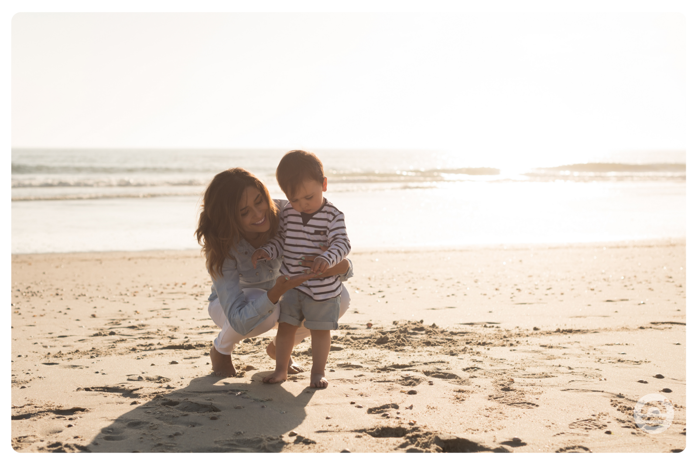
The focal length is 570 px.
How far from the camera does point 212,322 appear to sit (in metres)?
4.69

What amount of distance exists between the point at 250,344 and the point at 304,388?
1.08 m

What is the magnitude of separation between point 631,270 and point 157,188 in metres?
18.2

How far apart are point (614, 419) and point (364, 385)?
1255mm

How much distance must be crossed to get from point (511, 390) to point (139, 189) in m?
19.7

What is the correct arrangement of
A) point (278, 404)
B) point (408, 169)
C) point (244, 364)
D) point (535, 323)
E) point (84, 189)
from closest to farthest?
1. point (278, 404)
2. point (244, 364)
3. point (535, 323)
4. point (84, 189)
5. point (408, 169)

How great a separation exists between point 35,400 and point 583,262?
21.4 ft

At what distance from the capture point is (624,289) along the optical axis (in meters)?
5.84

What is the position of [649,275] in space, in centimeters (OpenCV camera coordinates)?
(345, 49, 656)

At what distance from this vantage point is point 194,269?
7289 mm

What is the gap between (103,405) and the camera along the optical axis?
2.88 metres

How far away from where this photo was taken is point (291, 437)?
248 centimetres

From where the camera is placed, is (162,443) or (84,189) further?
(84,189)

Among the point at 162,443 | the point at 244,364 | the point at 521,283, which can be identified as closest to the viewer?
the point at 162,443

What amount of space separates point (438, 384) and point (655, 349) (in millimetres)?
1680

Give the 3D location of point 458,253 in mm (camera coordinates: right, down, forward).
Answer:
(1588, 307, 8305)

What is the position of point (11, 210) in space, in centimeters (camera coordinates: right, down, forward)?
(-804, -52, 1361)

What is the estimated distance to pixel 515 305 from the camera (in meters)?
5.20

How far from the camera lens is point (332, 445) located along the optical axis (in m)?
2.41

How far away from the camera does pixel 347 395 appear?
3.00 metres

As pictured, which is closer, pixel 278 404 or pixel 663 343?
pixel 278 404

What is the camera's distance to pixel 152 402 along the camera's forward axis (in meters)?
2.91
